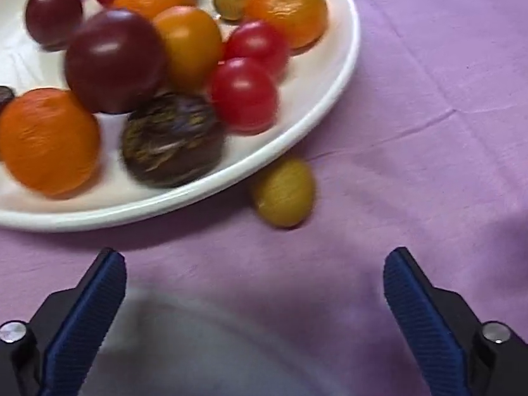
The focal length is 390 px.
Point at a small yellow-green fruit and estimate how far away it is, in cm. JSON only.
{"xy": [282, 192], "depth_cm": 13.8}
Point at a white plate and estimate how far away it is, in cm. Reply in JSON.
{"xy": [325, 90], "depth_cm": 14.8}
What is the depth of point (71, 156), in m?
0.131
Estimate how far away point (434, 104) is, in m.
0.190
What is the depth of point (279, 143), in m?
0.128
